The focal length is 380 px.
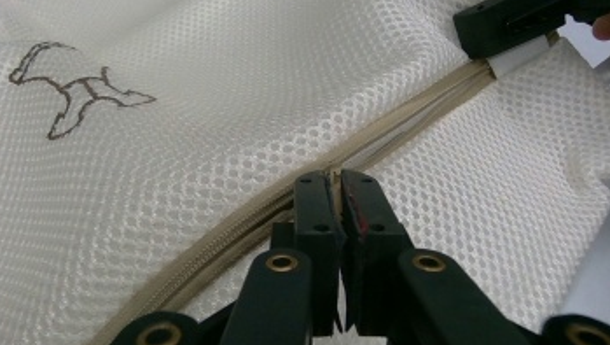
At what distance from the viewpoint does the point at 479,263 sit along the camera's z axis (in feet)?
0.477

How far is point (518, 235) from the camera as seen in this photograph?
6.43 inches

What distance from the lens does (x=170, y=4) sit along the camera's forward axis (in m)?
0.267

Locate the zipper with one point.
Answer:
[415, 112]

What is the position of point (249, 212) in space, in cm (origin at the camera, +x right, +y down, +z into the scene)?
(-1.6, 1.2, 10.9)

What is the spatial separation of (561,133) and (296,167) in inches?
5.96

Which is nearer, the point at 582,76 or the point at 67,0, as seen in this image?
the point at 582,76

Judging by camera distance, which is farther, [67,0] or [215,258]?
[67,0]

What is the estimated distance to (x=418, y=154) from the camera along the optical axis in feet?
0.501

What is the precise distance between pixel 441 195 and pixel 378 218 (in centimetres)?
7.8

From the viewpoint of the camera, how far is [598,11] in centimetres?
17.5

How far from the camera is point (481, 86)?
189 mm

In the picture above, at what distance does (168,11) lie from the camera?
24.9 centimetres

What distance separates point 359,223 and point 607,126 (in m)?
0.179

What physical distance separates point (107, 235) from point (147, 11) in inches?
8.21

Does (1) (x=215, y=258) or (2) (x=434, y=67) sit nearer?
(1) (x=215, y=258)

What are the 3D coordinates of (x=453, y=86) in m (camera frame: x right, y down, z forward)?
(0.069, -0.040, 0.179)

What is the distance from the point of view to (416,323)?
2.38 inches
